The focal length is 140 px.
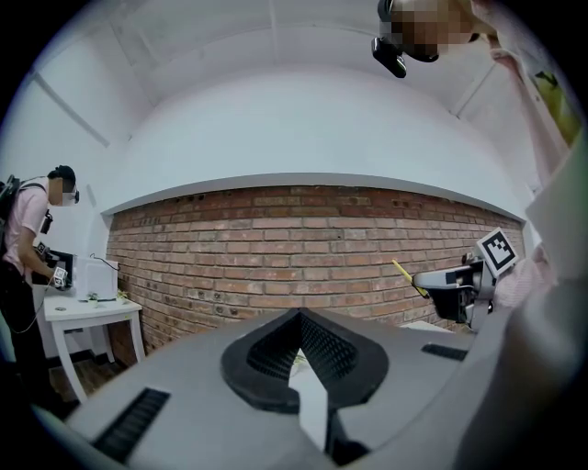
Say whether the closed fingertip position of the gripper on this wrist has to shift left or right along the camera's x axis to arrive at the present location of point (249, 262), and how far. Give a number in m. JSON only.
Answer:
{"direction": "left", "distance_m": 0.216}

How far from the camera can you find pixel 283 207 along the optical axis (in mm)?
655

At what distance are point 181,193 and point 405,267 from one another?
123.2cm

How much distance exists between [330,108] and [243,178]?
68.4cm

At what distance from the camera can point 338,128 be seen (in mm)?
602

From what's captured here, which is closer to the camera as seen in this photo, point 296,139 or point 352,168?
point 352,168

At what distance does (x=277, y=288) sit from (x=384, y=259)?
0.509 m

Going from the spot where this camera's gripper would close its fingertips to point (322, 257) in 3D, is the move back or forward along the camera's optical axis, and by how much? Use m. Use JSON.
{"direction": "forward", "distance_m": 0.484}

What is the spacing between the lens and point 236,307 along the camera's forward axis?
0.551 m

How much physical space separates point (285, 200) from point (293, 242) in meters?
0.214

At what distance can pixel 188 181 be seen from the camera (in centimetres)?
55.5

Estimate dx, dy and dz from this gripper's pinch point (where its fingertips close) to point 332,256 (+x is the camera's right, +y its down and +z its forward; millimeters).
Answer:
(151, 36, 484)

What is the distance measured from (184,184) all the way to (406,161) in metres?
1.132

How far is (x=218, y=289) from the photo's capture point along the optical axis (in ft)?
1.876

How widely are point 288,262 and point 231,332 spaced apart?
1.726 feet

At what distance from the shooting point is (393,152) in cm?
56.3

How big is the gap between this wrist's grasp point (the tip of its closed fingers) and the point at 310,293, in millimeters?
491

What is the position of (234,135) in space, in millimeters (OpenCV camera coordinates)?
(-327, -542, 611)

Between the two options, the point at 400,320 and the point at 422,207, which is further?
the point at 422,207

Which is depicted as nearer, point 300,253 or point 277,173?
point 277,173

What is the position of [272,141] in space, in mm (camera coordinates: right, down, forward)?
(-112, -454, 585)

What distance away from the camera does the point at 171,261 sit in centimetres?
61.0

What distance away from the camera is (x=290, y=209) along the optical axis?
65.1 centimetres

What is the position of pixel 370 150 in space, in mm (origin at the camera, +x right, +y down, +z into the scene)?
(365, -422, 564)

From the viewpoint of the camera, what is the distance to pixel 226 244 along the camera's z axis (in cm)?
62.2
